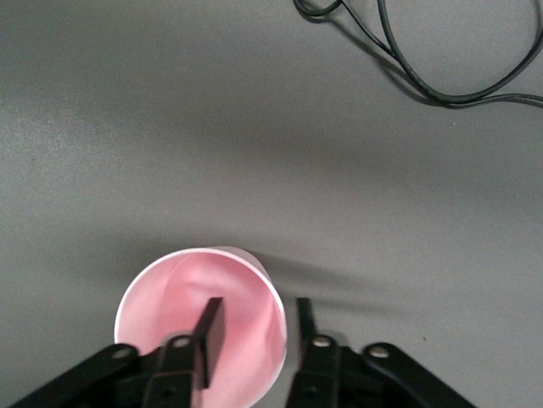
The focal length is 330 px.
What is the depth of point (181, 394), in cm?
8.6
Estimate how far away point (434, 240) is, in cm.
22.9
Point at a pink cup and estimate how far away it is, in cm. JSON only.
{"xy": [163, 303], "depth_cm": 17.6}
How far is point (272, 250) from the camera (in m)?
0.227
